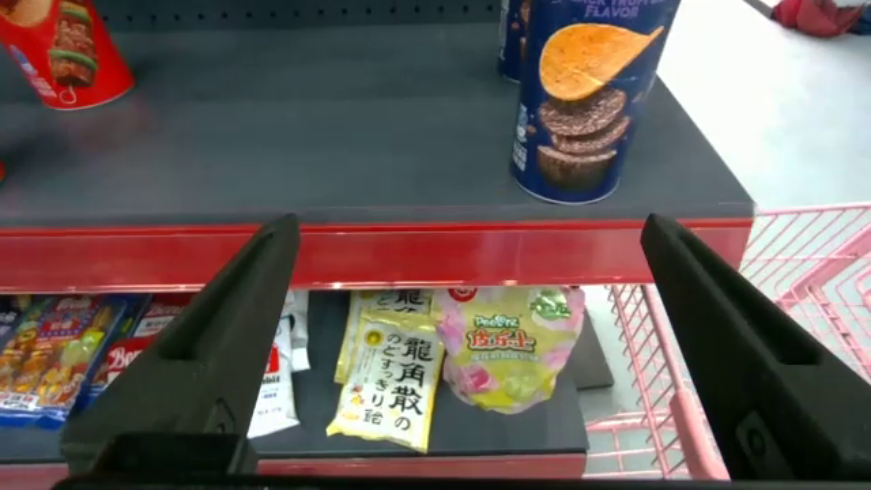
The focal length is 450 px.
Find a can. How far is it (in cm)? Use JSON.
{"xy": [596, 38], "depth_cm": 19.3}
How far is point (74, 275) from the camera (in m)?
0.266
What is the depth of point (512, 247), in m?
0.259
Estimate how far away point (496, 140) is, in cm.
30.4
